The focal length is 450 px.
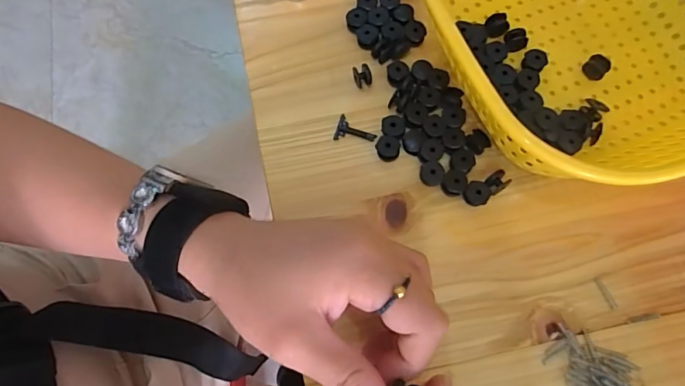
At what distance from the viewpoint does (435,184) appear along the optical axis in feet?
0.834

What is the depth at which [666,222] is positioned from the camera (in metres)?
0.253

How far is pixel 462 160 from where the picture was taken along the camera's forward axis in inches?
10.06

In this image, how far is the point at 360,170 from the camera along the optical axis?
0.267 metres

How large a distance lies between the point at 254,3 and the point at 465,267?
0.729ft

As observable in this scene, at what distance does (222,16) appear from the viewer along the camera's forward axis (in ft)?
4.143

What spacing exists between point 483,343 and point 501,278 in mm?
36

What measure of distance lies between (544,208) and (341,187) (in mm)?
117

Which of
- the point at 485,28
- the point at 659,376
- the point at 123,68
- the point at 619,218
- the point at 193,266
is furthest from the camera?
the point at 123,68

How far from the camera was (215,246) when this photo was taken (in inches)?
8.12

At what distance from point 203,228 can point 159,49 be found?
1.201 meters

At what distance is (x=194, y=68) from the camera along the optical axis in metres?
1.211

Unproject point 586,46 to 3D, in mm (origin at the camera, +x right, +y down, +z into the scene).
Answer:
(155, -93, 285)

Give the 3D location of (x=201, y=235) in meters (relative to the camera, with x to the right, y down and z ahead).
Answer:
(-0.066, 0.020, 0.212)

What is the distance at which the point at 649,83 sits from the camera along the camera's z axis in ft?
0.907

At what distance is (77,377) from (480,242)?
10.72 inches

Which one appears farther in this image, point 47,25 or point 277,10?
point 47,25

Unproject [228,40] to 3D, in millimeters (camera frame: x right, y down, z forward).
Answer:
(-316, -421, 1240)

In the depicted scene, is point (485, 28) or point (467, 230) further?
point (485, 28)

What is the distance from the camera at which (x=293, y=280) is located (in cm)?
18.2

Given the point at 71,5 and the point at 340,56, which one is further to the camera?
the point at 71,5

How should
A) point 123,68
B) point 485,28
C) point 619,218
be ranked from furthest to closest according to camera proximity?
point 123,68 > point 485,28 > point 619,218

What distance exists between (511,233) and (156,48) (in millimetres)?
1248
